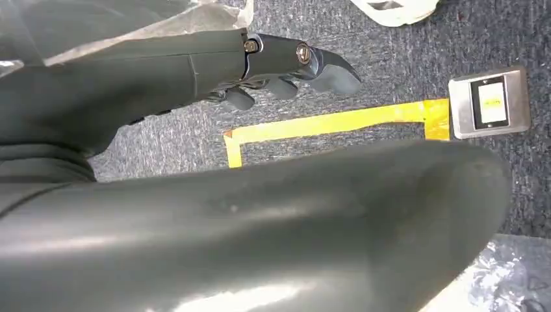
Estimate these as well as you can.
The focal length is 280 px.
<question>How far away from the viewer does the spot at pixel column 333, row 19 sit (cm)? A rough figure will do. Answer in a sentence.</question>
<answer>Along the camera's viewing axis, the spot at pixel column 333, row 19 is 62 centimeters out.</answer>
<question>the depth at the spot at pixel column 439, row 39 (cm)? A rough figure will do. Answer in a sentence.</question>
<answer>Seen from the camera, the spot at pixel column 439, row 39 lies at a depth of 54 centimeters.</answer>
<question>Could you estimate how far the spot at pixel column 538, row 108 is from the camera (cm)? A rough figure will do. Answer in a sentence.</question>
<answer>From the viewpoint of this photo, the spot at pixel column 538, row 108 is 49 centimeters away.</answer>
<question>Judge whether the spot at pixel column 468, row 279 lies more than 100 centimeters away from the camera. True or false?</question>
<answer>False</answer>
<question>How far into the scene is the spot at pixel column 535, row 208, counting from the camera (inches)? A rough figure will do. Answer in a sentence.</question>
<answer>The spot at pixel column 535, row 208 is at a depth of 20 inches.</answer>
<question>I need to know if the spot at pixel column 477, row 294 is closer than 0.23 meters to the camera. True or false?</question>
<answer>False</answer>
